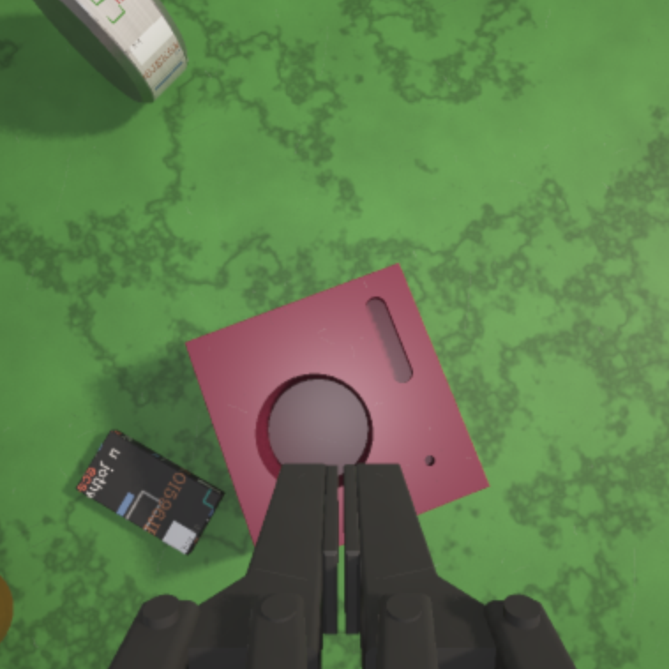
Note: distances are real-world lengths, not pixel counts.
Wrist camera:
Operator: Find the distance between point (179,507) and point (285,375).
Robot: 3.9 inches.
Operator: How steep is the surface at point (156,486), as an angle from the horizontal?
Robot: 0°.
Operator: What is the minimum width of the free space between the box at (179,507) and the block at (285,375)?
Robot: 0.7 inches.
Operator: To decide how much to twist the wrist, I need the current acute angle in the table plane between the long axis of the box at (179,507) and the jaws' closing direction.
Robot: 29°.
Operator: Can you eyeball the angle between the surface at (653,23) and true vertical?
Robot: 90°.
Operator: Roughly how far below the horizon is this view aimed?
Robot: 82°.
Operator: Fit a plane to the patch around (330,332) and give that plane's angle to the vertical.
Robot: 90°.
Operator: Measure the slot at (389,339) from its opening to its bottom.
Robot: 0.3 inches.
